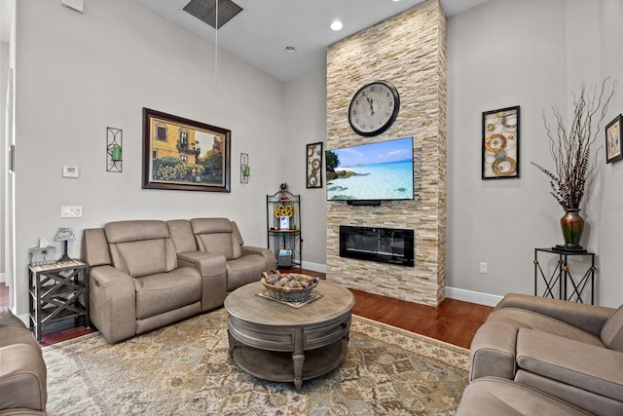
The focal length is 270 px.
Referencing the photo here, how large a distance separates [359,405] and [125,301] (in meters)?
2.00

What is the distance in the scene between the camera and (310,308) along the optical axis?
6.18ft

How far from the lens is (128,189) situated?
3.22 metres

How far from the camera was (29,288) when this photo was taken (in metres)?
2.54

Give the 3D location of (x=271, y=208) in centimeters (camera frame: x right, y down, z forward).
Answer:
(-75, 2, 506)

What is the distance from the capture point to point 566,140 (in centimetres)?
279

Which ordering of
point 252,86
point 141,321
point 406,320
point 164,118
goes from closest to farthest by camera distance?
point 141,321 < point 406,320 < point 164,118 < point 252,86

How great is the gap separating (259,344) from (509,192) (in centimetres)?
307

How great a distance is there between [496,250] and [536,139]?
128 cm

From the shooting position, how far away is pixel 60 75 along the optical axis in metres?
2.72

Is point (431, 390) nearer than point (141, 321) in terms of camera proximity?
Yes

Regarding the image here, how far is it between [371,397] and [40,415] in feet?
5.15

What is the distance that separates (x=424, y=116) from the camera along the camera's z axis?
128 inches

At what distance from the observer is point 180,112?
3695 mm

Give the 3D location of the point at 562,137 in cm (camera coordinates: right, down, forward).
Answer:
(258, -72, 282)

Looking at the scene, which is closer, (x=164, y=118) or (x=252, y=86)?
(x=164, y=118)

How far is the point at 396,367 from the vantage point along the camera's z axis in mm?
1979

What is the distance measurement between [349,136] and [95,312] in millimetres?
3489

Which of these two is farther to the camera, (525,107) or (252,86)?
(252,86)

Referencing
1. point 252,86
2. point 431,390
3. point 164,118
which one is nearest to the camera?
point 431,390

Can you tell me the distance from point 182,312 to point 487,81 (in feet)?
13.8

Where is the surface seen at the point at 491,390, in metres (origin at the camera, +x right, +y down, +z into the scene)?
(0.71, 0.72, 1.08)

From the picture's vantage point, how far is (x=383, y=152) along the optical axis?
354 centimetres
